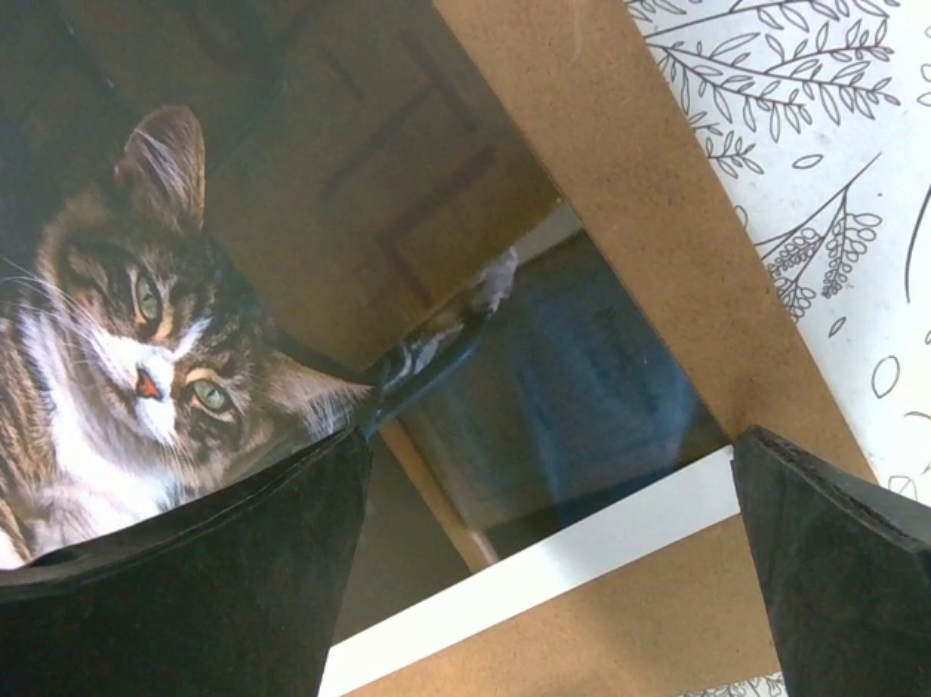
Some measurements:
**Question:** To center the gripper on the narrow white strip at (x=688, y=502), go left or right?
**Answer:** right

